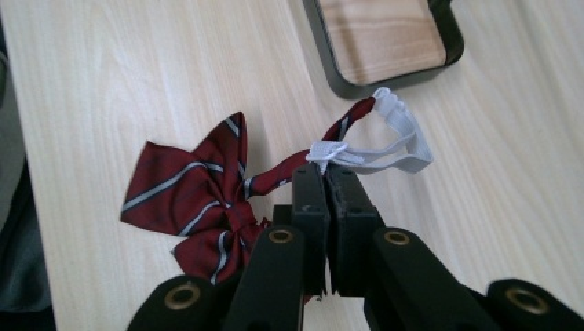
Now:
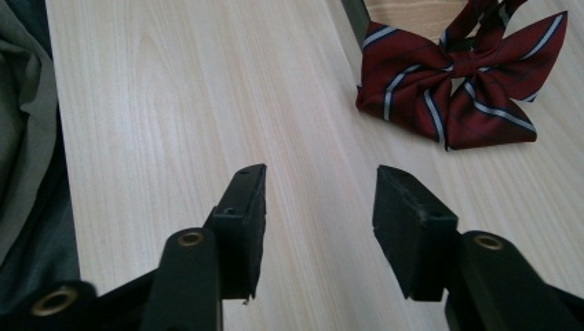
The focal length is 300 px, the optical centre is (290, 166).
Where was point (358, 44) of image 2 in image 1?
[323, 65]
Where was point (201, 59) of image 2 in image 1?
[164, 80]
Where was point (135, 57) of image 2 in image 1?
[97, 76]
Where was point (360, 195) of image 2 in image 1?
hidden
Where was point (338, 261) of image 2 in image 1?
hidden
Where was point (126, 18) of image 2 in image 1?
[86, 33]
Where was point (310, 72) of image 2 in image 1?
[273, 94]
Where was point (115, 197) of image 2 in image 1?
[81, 220]
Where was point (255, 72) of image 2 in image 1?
[218, 94]
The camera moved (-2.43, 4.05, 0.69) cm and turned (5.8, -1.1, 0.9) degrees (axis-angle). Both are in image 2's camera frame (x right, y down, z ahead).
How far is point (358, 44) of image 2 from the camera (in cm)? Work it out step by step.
Same point in image 1: (323, 65)
Lens distortion: small
Without the rotation = (323, 65) rotated by (-5.8, 1.1, -0.9) degrees = (327, 97)
Disparity in y = 97 − 44 = 53 px
Pixels from centre = 97 − 166 = -69 px
Depth = (focal length × move down − pixels from centre × move ahead) ÷ disparity = (300 × 4.05 − (-69) × 0.69) ÷ 53 = (1215 − (-47.61)) ÷ 53 = 1262.61 ÷ 53 = 23.8 cm
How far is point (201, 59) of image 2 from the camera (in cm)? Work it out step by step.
Same point in image 1: (164, 80)
Lens distortion: small
Without the rotation = (164, 80) rotated by (-5.8, 1.1, -0.9) degrees = (172, 114)
Disparity in y = 114 − 59 = 55 px
Pixels from centre = 114 − 166 = -52 px
Depth = (focal length × move down − pixels from centre × move ahead) ÷ disparity = (300 × 4.05 − (-52) × 0.69) ÷ 55 = (1215 − (-35.88)) ÷ 55 = 1250.88 ÷ 55 = 22.7 cm
